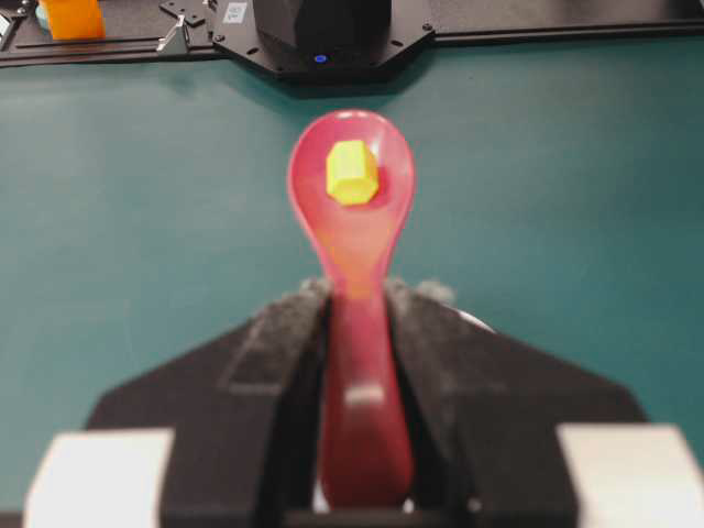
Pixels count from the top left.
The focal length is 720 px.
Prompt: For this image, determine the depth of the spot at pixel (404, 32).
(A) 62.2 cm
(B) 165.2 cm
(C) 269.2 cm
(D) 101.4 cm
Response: (A) 62.2 cm

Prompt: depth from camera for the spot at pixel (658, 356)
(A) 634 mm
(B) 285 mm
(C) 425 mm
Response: (C) 425 mm

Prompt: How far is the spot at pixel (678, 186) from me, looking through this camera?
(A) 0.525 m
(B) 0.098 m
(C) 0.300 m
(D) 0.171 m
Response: (A) 0.525 m

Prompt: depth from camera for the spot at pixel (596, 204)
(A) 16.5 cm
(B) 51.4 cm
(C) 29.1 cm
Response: (B) 51.4 cm

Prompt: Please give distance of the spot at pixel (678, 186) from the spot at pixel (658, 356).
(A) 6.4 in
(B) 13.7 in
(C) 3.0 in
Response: (A) 6.4 in

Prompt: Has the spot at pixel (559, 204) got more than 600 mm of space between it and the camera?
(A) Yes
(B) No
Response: (B) No

